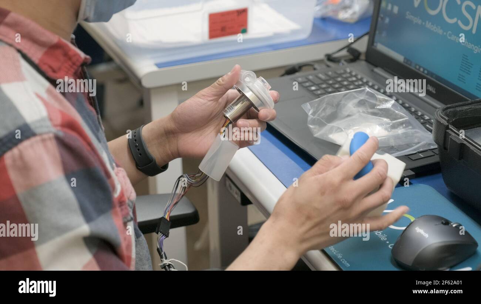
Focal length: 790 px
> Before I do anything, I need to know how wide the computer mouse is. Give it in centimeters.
around 6.7cm
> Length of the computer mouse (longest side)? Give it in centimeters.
around 10.1cm
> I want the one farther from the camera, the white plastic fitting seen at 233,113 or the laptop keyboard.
the laptop keyboard
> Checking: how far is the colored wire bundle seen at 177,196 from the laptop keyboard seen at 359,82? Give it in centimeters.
around 38.3cm
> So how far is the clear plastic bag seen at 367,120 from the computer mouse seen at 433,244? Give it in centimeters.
around 30.3cm
